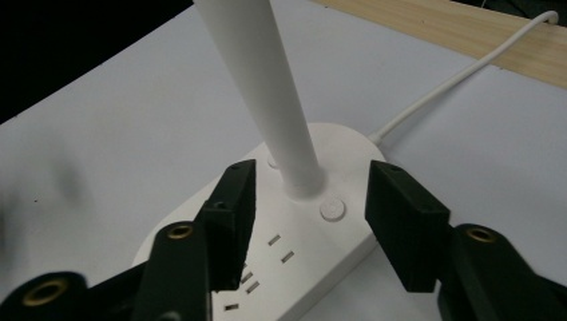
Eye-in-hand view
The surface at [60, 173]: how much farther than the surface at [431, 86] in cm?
6.8 centimeters.
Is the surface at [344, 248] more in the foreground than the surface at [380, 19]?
Yes.
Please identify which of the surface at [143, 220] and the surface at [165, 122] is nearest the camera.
The surface at [143, 220].
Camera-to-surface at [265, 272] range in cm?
15.5 centimeters.
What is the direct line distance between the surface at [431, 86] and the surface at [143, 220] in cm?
25.7 centimeters.
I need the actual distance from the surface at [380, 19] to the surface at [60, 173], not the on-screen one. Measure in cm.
37.9 centimeters.
